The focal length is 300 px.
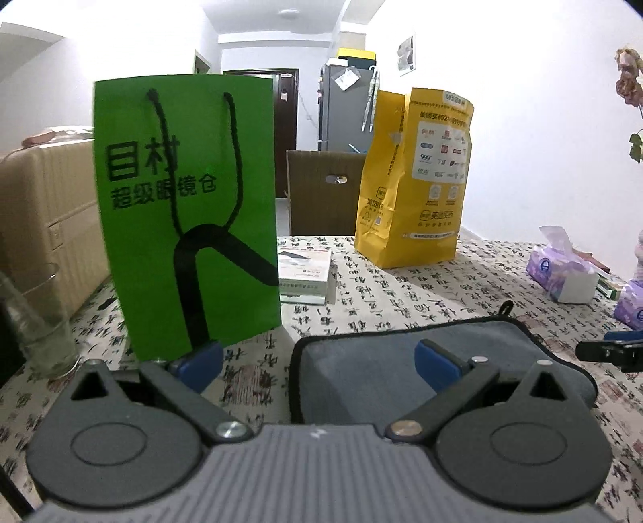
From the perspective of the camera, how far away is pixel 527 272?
0.520m

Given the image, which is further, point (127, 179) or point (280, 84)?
point (280, 84)

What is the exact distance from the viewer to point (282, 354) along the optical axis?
0.982ft

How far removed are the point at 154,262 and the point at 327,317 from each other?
214mm

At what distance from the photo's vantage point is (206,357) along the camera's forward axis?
11.8 cm

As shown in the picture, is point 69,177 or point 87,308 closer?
point 69,177

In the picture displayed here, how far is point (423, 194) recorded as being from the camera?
0.443 m

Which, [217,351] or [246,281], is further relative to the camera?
[246,281]

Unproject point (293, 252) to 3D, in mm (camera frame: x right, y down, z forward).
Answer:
(-45, -28, 500)

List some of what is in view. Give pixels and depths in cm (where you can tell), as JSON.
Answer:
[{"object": "calligraphy-print tablecloth", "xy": [402, 290], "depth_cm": 43.8}, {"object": "flat white box", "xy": [305, 274], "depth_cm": 42.2}, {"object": "beige suitcase", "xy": [48, 217]}]

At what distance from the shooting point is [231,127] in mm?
230

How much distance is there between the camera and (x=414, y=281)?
1.534 feet

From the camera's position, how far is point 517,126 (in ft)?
3.023

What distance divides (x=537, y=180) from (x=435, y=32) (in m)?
1.278

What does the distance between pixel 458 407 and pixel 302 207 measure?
1191 mm

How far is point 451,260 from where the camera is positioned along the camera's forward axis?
56.3cm

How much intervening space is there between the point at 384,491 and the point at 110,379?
0.261 ft

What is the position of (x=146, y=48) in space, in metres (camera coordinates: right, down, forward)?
(-1.571, -1.999, 1.822)
